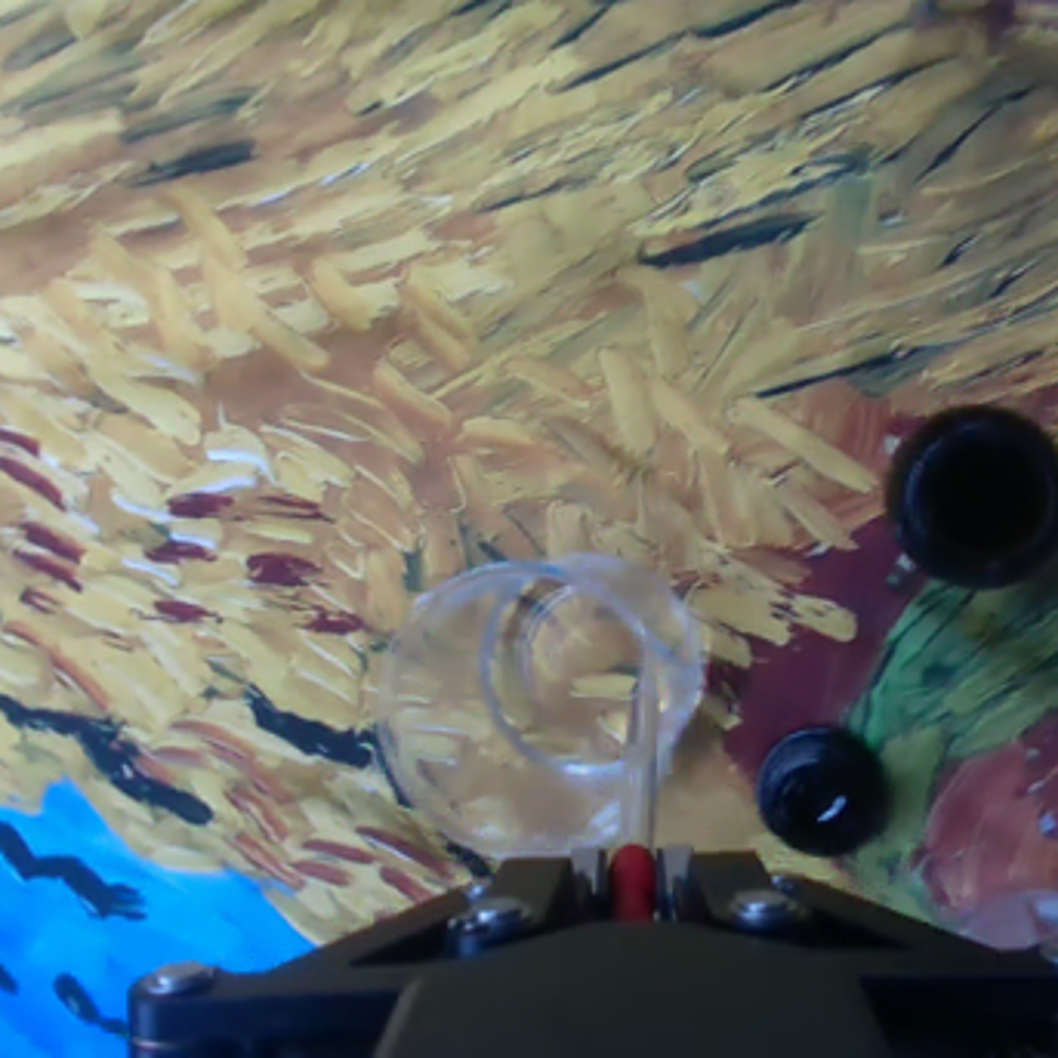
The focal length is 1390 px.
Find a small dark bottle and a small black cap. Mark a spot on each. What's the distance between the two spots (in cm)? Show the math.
Small dark bottle: at (976, 485), depth ≈ 38.4 cm
Small black cap: at (818, 791), depth ≈ 46.7 cm
Offset across the image ≈ 10.8 cm
Depth offset = 46.7 - 38.4 = 8.3 cm
Distance = sqrt(offset across the image^2 + depth offset^2) = sqrt(10.8^2 + 8.3^2) = 13.6 cm
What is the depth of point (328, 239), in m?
0.51
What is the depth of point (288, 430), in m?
0.51
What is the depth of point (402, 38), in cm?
50.5
